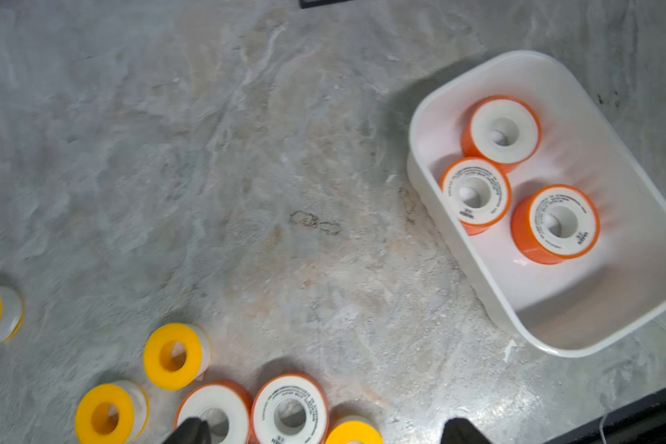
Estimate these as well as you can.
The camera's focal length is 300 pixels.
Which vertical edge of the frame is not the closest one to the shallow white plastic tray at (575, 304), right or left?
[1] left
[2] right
1
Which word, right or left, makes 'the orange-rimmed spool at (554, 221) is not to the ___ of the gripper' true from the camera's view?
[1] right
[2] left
2
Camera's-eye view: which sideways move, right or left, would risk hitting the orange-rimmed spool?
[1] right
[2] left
1
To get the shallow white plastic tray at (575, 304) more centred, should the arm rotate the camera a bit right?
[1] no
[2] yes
2
